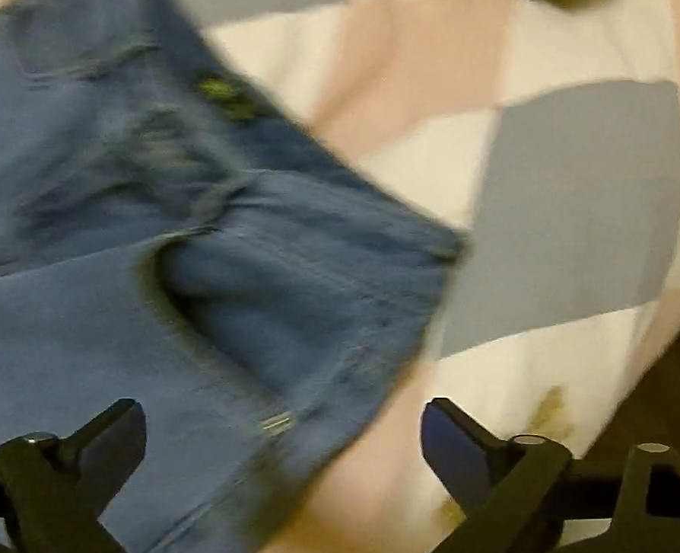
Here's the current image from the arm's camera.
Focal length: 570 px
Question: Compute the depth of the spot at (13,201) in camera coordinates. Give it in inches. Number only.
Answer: 10.6

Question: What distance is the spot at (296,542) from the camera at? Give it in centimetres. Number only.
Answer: 22.8

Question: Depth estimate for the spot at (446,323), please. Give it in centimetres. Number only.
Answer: 25.9

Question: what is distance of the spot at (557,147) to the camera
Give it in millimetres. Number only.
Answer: 280

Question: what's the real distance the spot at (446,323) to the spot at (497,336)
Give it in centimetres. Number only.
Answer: 2.5

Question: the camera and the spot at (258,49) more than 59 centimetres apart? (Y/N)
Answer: N.

